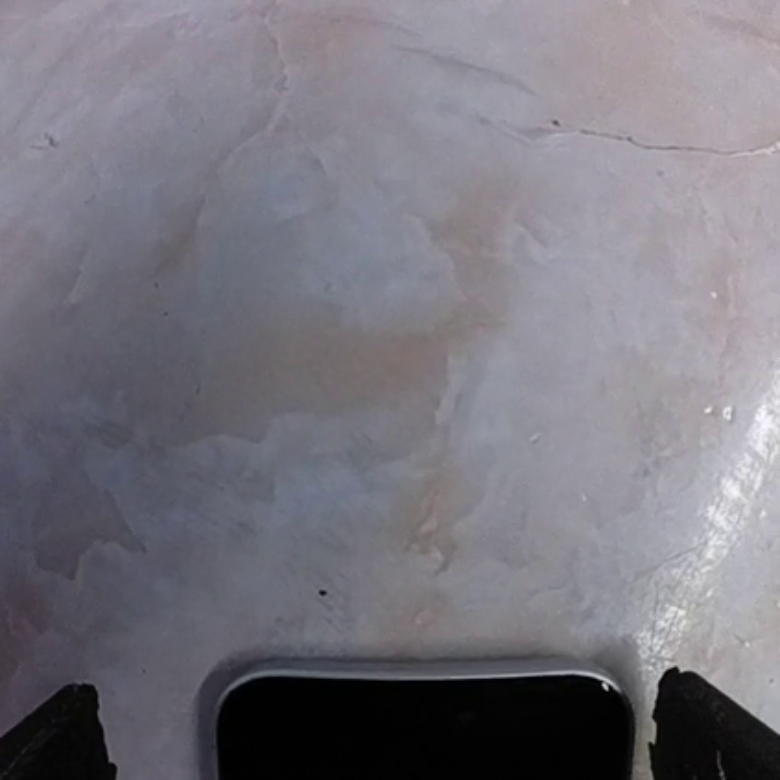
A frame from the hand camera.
[request] To center the phone @ (493, 751) on the gripper's axis, what sideways and vertical motion is required, in centimetres?
[reply] right by 1.9 cm / down by 0.7 cm
